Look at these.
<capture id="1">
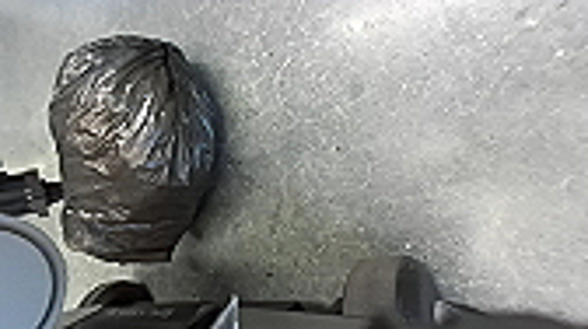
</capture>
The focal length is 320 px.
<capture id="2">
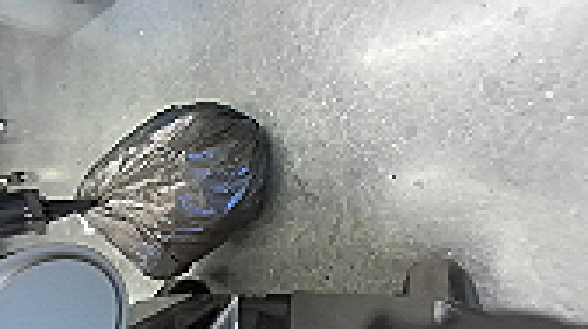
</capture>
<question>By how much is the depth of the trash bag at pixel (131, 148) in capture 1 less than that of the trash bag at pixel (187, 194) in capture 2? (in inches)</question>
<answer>5.1 inches</answer>
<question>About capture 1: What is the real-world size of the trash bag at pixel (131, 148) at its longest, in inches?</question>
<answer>12.4 inches</answer>
